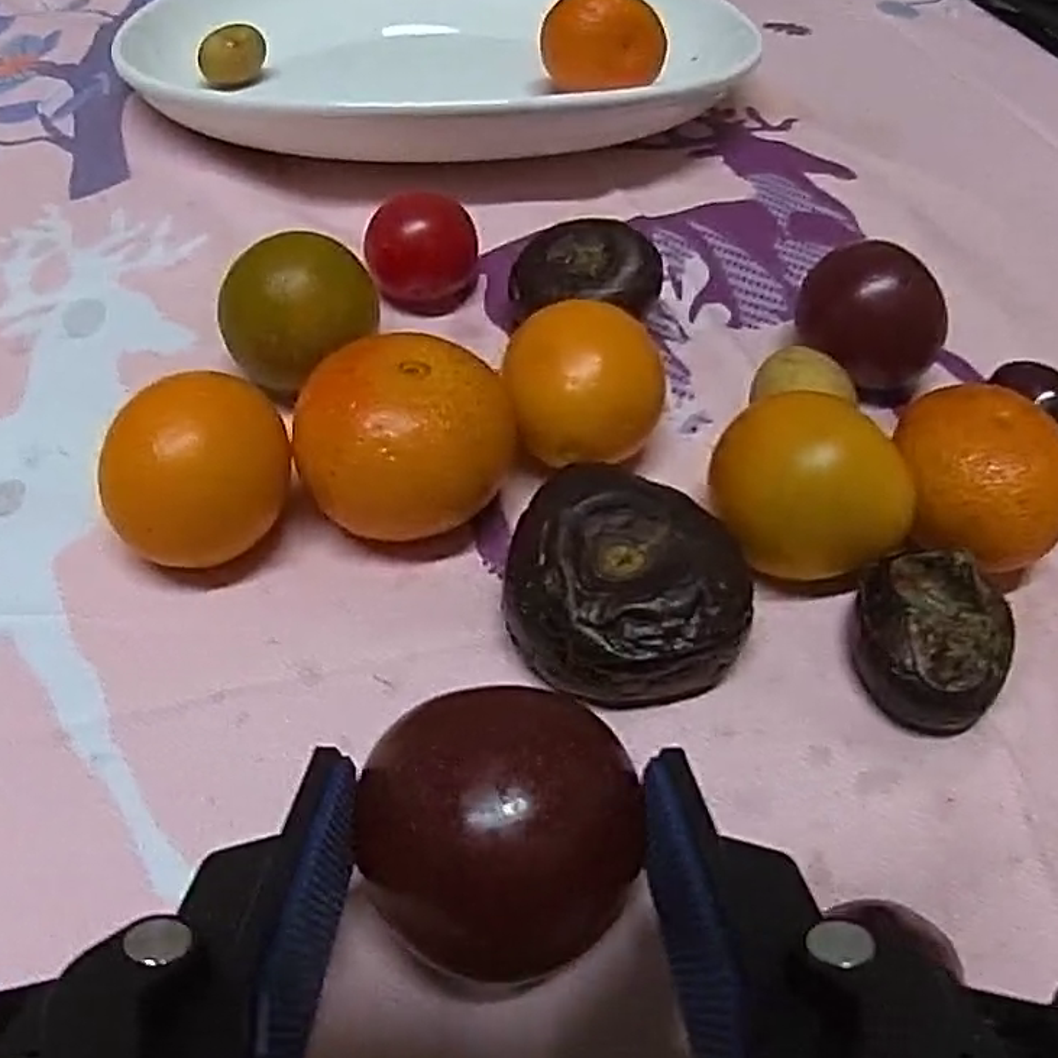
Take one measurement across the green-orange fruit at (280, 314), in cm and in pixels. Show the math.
Physical size ≈ 3.5 cm
Edge pixels: (230, 354), (355, 255)
Apparent size = √((355 - 230)² + (354 - 255)²) = 159 px
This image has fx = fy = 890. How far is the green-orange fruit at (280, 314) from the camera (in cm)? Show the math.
Distance = focal length · physical size / apparent size = 890 · 3.5 / 159 = 19.6 cm
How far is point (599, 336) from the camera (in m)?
0.176
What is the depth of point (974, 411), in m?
0.165
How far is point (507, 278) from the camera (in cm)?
23.7
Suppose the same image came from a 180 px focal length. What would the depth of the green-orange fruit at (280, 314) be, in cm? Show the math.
Distance = focal length · physical size / apparent size = 180 · 3.5 / 159 = 4.0 cm
